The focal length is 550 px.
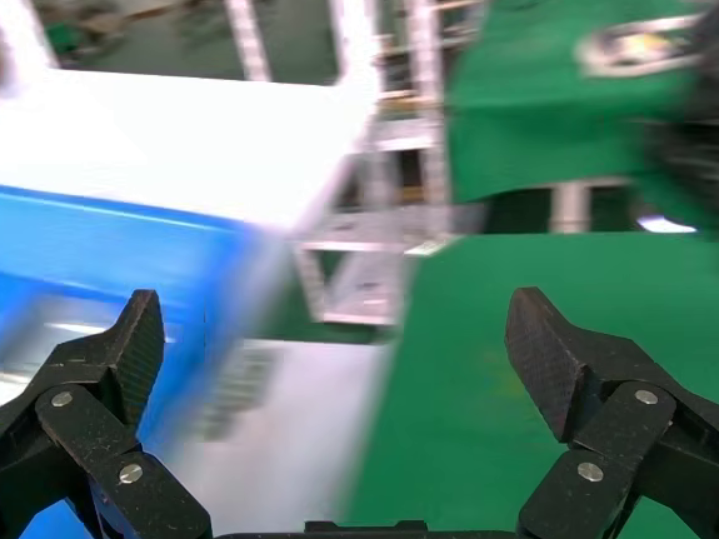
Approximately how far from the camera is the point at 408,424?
25.23 inches

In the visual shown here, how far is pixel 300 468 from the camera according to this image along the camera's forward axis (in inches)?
29.81

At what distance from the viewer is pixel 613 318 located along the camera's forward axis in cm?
73.6

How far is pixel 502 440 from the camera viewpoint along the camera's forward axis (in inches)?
23.82

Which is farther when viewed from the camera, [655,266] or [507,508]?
[655,266]

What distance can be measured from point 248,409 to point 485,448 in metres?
0.406

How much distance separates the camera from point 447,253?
909mm

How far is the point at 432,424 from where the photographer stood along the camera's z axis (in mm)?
635

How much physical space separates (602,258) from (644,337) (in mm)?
166

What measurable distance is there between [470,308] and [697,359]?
264 mm

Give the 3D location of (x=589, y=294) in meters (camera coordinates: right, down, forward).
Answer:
(0.309, 0.034, 0.778)

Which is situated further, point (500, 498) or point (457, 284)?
point (457, 284)

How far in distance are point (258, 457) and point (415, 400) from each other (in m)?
0.268

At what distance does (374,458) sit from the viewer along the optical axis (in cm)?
61.2

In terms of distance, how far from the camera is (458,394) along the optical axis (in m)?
0.667

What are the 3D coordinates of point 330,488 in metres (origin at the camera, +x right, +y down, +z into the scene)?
(-0.040, 0.295, 0.731)

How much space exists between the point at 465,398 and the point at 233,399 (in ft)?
1.313

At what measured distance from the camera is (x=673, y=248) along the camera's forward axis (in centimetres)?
83.5

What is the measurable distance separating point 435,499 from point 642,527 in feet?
0.591

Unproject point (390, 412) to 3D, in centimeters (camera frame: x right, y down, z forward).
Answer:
(3.6, 17.1, 66.1)

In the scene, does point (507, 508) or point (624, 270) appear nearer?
point (507, 508)
